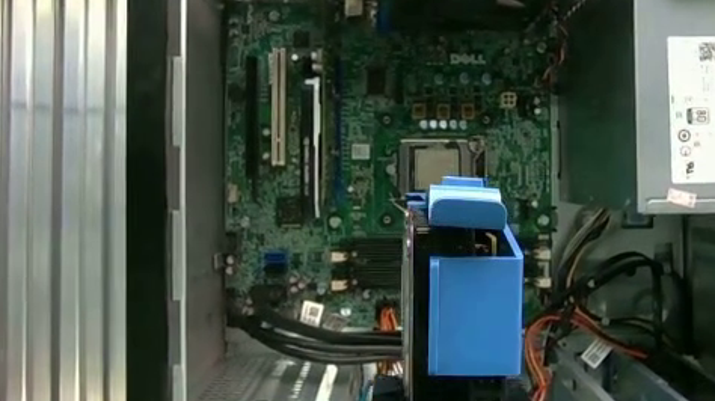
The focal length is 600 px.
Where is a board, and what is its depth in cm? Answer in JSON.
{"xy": [388, 128], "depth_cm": 44.9}
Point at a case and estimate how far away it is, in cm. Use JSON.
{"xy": [153, 174], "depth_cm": 28.7}
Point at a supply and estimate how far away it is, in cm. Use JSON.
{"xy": [703, 97], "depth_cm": 31.5}
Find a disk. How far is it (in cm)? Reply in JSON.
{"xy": [469, 300], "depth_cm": 12.1}
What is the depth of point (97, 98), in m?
0.458
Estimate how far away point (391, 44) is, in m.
0.451
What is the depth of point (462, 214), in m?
0.126
